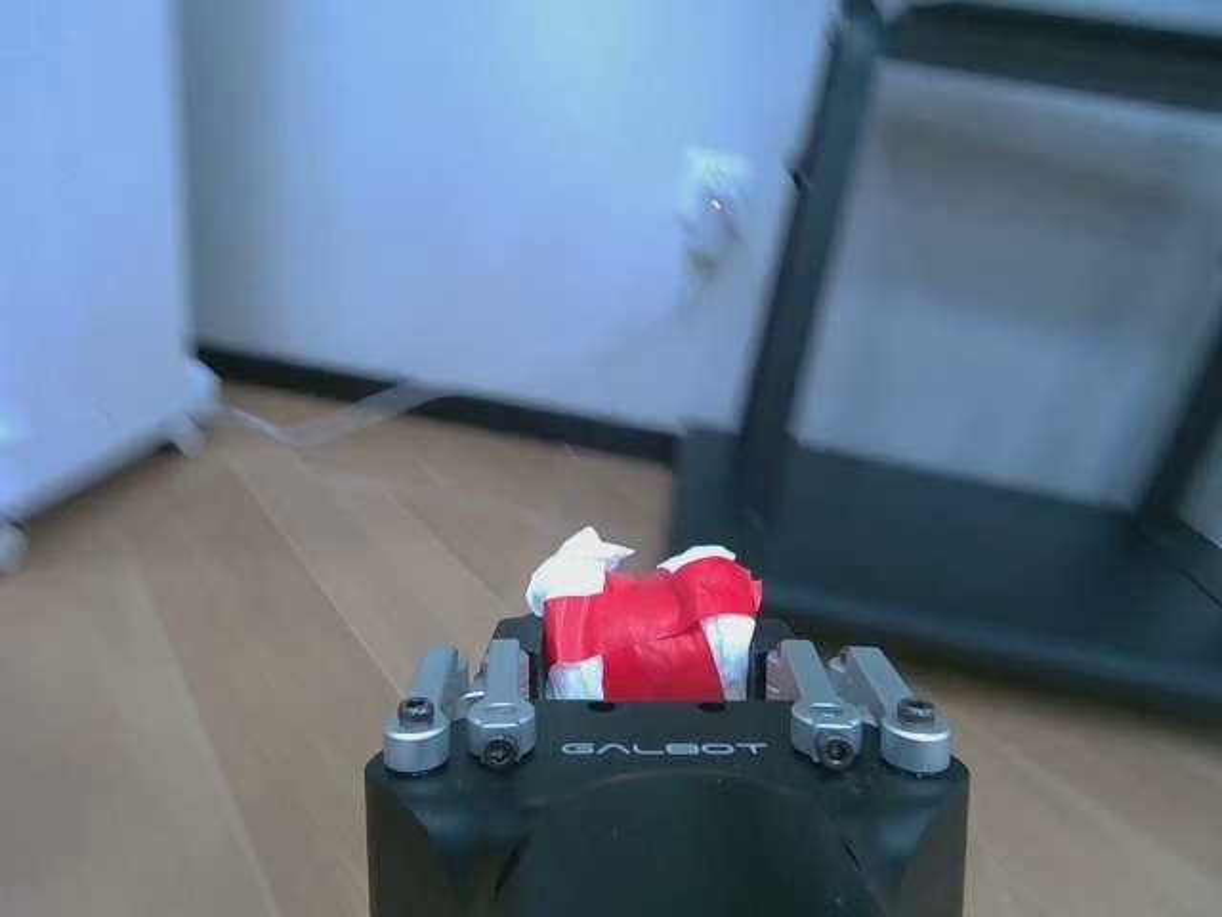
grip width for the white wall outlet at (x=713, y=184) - 8.5 cm.
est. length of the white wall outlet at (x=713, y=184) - 13.7 cm.
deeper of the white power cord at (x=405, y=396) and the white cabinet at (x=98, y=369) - The white power cord.
